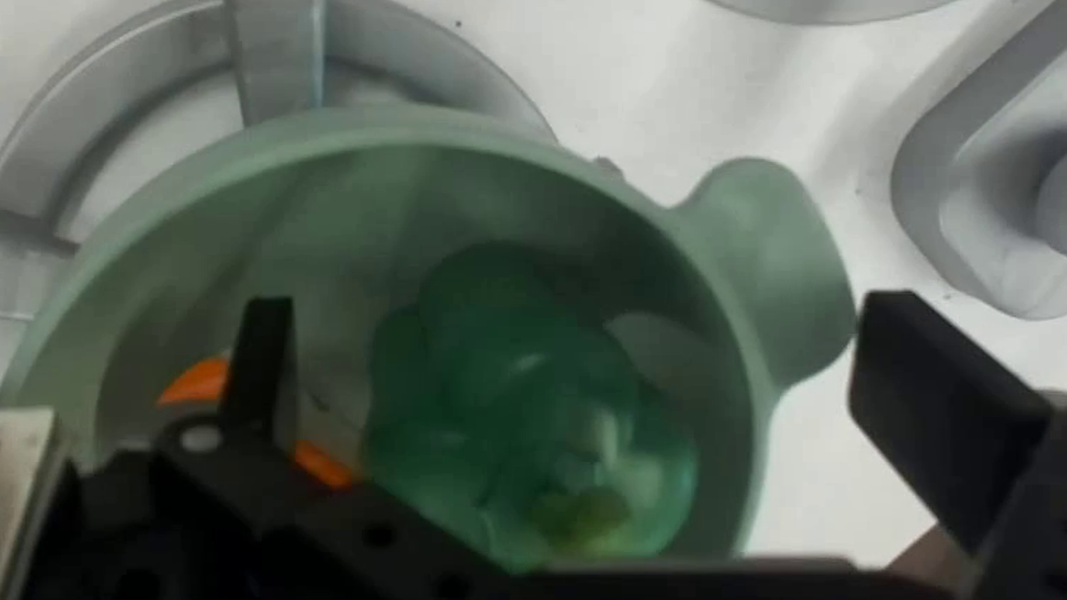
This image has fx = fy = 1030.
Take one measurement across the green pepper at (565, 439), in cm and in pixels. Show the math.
Physical size ≈ 5.9 cm
Opposite edges: (385, 319), (686, 520)
Apparent size = √((686 - 385)² + (520 - 319)²) = 362 px
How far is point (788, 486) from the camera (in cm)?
25.4
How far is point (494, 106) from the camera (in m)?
0.205
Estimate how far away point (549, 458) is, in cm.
14.4
